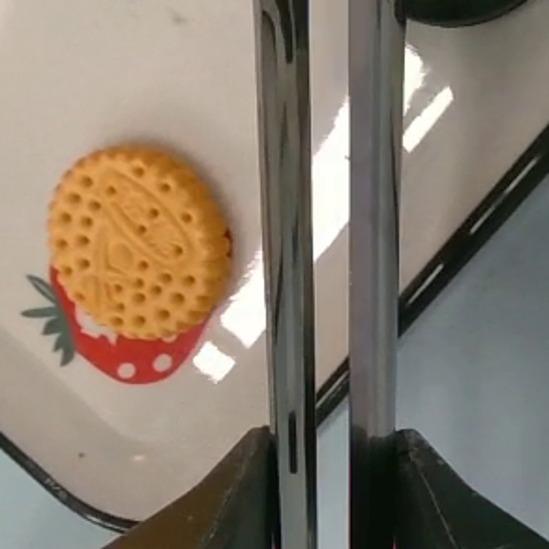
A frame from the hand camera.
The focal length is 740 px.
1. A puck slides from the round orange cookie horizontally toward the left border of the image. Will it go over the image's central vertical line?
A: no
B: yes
A: no
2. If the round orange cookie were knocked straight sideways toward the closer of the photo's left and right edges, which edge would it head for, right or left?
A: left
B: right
A: left
